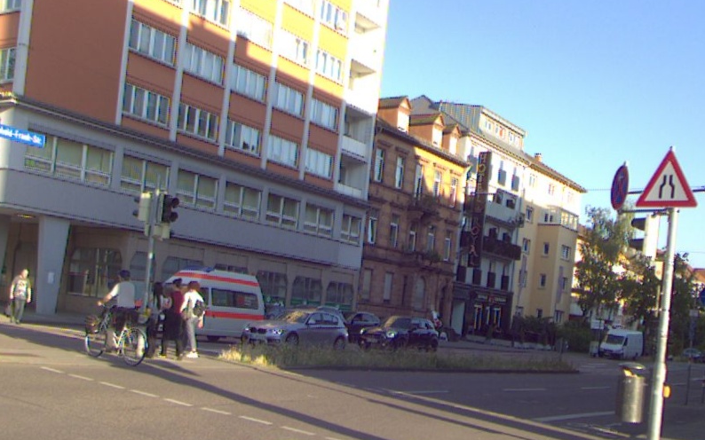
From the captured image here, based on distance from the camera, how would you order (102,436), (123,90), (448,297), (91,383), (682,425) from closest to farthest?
(102,436) < (91,383) < (682,425) < (123,90) < (448,297)

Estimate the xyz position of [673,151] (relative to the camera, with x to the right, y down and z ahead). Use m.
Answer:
(4.13, -0.84, 11.46)

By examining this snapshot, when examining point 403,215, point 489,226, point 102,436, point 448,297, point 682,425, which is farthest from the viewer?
point 489,226

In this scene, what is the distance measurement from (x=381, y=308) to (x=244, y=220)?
615 inches

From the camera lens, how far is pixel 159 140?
137 ft

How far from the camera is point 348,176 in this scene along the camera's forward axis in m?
57.0

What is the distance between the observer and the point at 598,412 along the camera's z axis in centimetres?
1934

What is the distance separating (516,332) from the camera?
67450 mm

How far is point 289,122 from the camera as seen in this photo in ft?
164

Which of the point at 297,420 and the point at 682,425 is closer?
the point at 297,420

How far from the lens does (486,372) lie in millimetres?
27963

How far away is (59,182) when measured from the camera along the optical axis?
36.6 metres

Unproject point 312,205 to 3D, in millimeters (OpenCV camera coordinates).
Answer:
(-2349, -782, 51163)

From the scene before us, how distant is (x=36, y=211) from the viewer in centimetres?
3578

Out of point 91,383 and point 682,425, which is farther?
point 682,425

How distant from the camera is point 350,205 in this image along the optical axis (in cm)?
5485

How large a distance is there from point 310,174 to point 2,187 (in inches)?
808

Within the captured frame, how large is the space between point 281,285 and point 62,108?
17437mm

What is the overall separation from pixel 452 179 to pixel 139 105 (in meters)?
30.6

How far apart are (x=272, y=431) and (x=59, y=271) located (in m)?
29.0

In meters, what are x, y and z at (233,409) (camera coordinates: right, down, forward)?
(-1.67, 2.55, 12.06)

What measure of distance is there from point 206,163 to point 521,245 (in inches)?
1585
